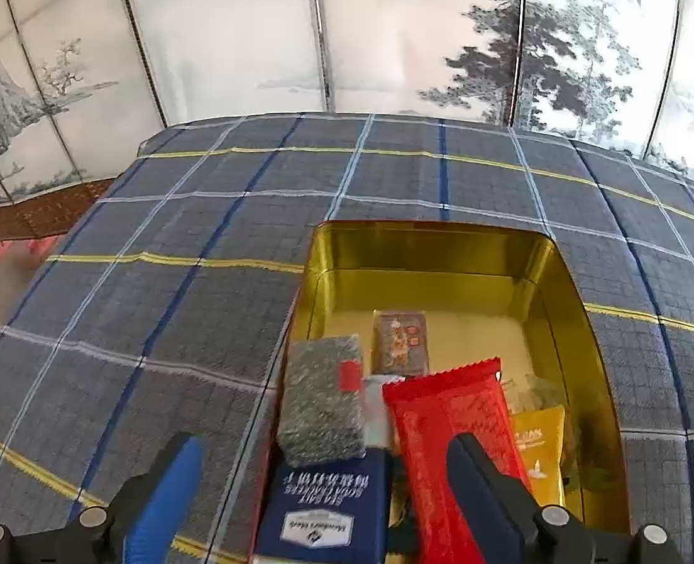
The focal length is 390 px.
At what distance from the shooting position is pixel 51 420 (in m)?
0.218

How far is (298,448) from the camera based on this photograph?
0.157 m

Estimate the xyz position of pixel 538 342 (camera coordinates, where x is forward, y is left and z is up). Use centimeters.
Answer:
(25.2, -13.8, -3.9)

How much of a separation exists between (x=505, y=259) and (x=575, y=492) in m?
0.172

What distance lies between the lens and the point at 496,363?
181 millimetres

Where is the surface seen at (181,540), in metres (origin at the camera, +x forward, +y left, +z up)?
(0.166, 0.091, -0.141)

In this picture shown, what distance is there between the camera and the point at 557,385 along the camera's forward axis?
0.225m

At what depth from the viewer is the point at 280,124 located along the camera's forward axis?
53.9 centimetres

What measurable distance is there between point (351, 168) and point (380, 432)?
0.322 meters

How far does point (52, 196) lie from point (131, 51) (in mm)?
808

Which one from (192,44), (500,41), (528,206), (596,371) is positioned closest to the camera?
(596,371)

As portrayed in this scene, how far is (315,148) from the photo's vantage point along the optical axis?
0.470 m

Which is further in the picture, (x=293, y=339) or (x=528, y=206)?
(x=528, y=206)

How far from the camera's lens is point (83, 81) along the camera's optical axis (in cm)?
90.8

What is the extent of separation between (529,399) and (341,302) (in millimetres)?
150

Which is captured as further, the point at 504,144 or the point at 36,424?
the point at 504,144

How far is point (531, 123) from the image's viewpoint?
0.902 m
